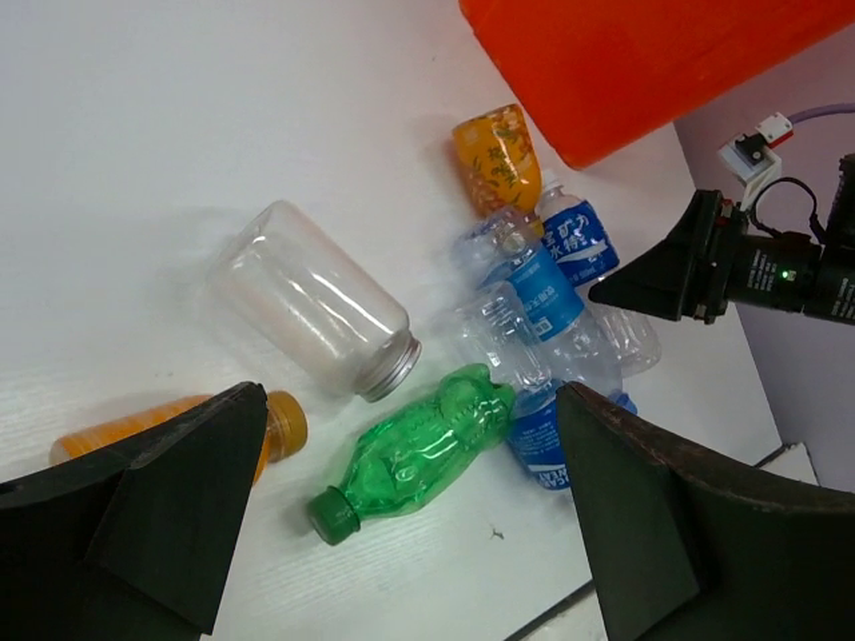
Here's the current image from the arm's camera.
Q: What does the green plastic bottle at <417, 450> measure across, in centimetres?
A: About 5.9 centimetres across.
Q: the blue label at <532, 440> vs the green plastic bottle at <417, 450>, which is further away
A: It would be the blue label.
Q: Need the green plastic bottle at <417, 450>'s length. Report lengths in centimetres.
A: It measures roughly 15.7 centimetres.
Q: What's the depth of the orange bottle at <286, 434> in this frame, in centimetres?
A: The depth is 29.2 centimetres.
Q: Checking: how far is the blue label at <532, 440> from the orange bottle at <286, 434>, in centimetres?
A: Roughly 18.9 centimetres in a straight line.
